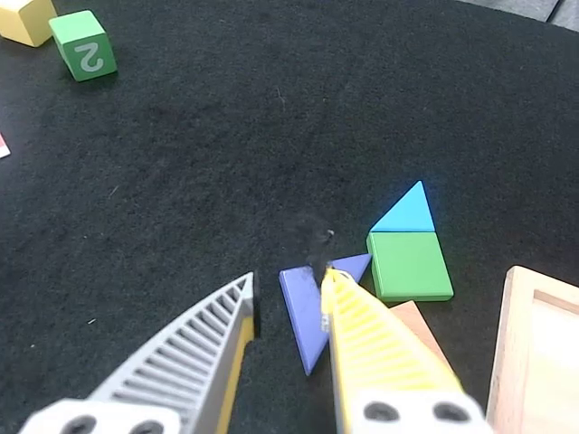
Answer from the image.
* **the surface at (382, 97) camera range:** 0.272 meters.
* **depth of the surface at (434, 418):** 0.069 meters.
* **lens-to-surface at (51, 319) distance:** 0.179 meters.
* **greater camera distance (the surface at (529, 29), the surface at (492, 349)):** The surface at (529, 29).
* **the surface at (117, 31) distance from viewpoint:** 0.294 meters.
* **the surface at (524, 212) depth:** 0.226 meters.
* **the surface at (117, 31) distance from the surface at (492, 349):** 0.303 meters.
